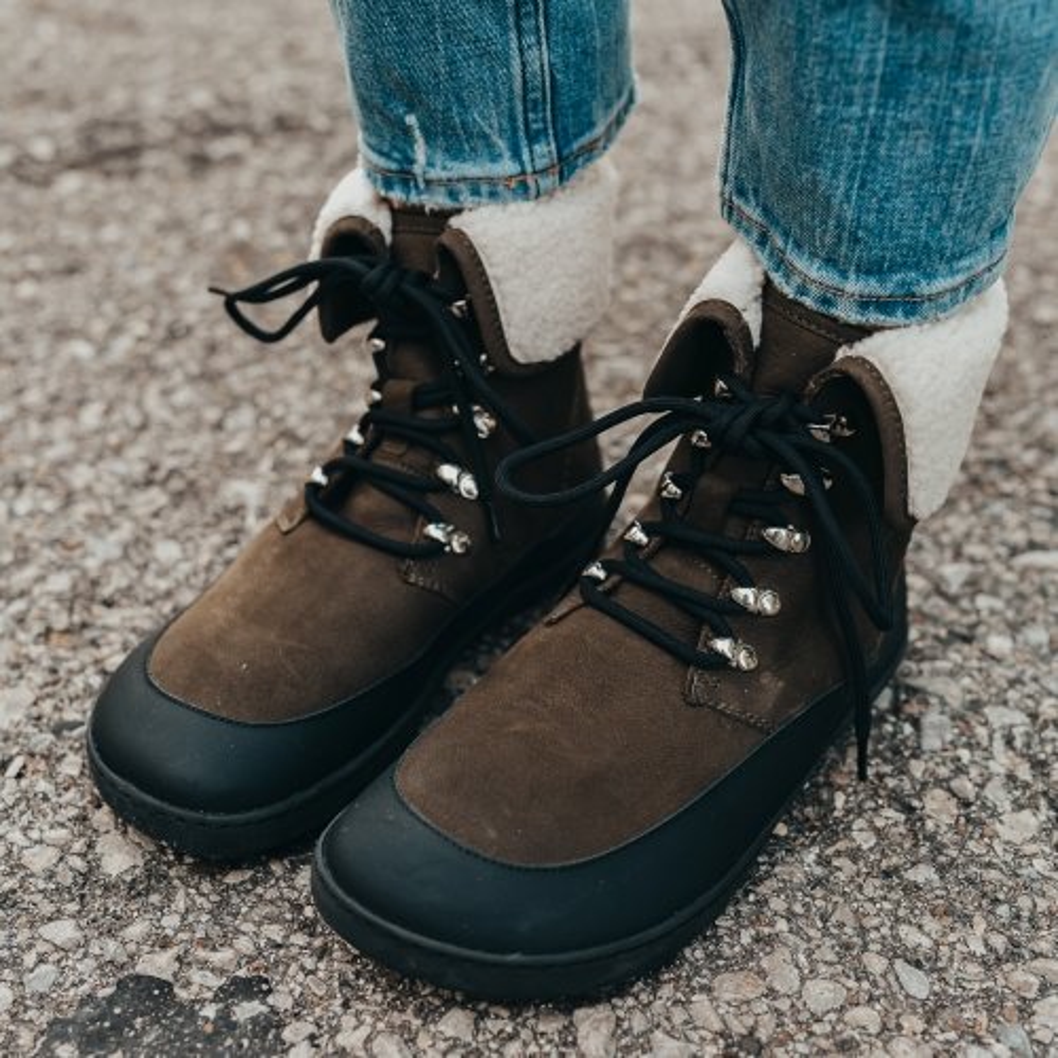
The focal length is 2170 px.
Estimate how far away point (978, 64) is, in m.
0.58
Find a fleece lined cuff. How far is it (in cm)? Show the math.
Pixel: (904, 367)
Opposite edges: (718, 261), (976, 413)
Size in the image = √((976 - 718)² + (413 - 261)²) = 299 px
Actual size ≈ 8.8 cm
Depth = focal length · actual size / size in the image = 2170 · 8.8 / 299 = 63.9 cm
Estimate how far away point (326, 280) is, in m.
0.71
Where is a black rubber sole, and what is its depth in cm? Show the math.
Pixel: (561, 963)
Opposite edges: (367, 955), (891, 676)
Size in the image = √((891 - 367)² + (955 - 676)²) = 594 px
Actual size ≈ 17.2 cm
Depth = focal length · actual size / size in the image = 2170 · 17.2 / 594 = 62.8 cm
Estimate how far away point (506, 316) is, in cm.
69.8
